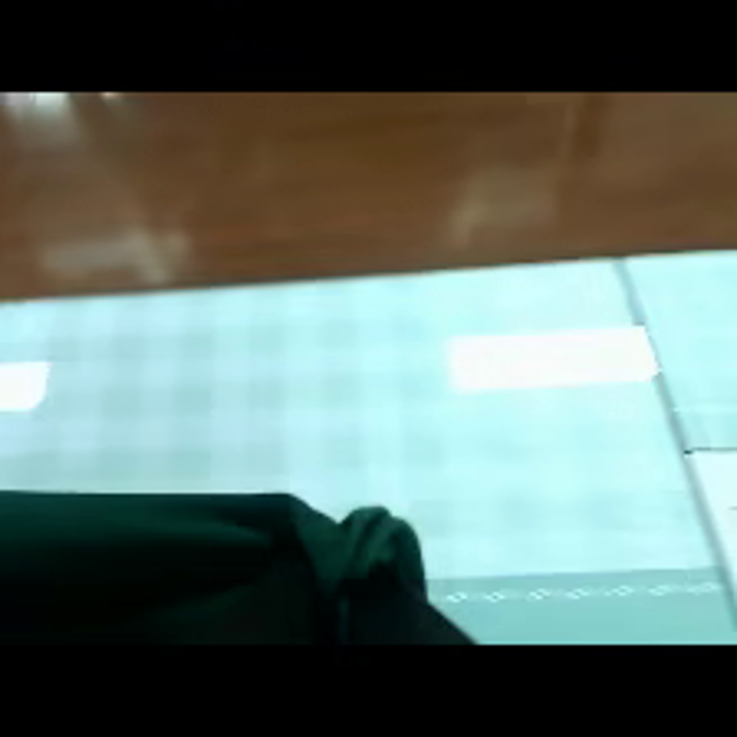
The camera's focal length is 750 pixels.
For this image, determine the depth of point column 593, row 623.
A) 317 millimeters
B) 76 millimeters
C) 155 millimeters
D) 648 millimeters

D

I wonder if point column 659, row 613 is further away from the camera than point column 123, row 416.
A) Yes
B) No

B

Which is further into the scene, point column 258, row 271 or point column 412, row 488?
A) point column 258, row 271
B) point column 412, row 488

A

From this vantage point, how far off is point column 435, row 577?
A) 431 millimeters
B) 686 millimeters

B

